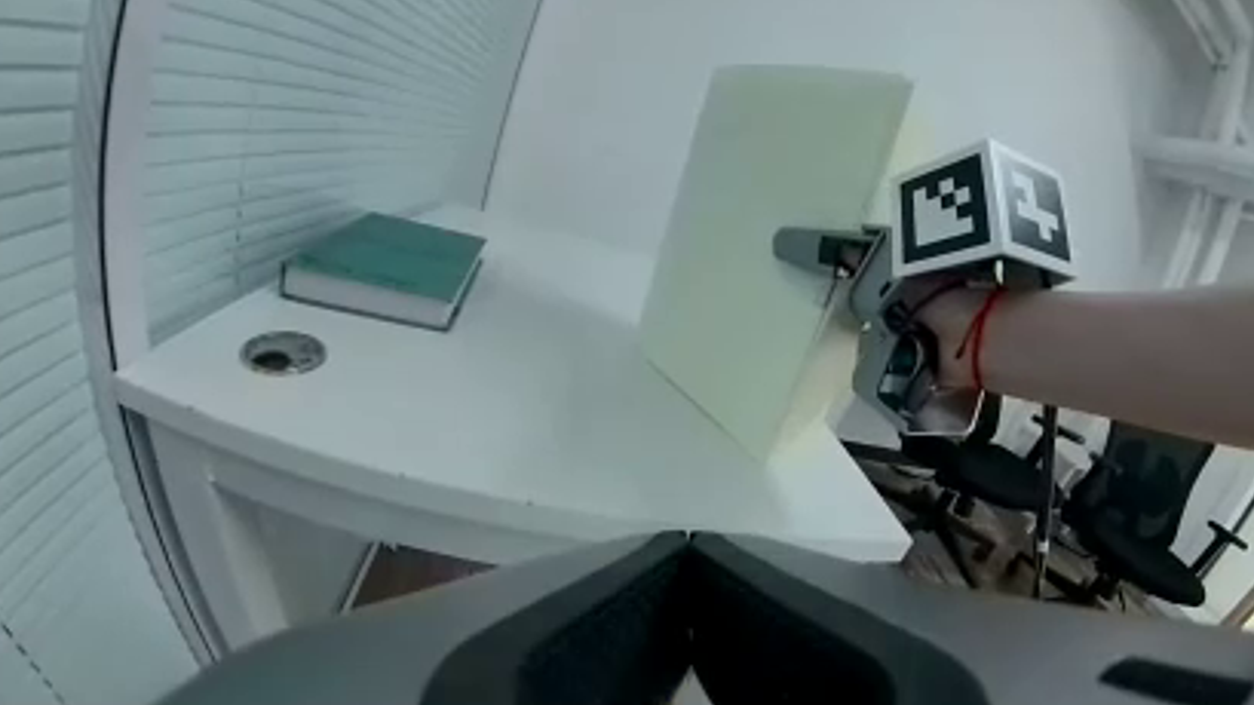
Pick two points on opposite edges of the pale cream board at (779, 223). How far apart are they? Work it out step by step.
Actual span ≈ 31.1 cm
Edges: (724, 424), (821, 72)
Span in pixels = √((821 − 724)² + (424 − 72)²) = 365 px
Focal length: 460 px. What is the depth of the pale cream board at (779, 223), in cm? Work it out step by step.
Depth = focal length × actual span ÷ span in pixels = 460 × 31.1 ÷ 365 = 39.2 cm
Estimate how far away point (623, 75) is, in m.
1.29
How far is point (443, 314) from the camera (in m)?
0.41
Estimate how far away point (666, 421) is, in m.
0.40
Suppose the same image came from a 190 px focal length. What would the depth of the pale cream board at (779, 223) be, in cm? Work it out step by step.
Depth = focal length × actual span ÷ span in pixels = 190 × 31.1 ÷ 365 = 16.2 cm
